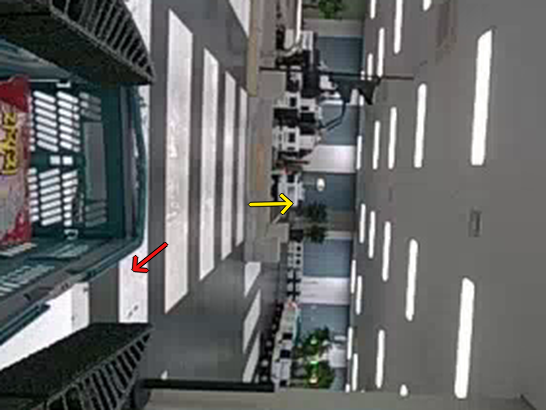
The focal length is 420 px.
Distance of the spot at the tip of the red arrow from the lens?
2.71 m
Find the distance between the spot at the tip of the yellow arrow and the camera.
9.42 m
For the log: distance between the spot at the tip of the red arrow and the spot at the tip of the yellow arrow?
6.85 m
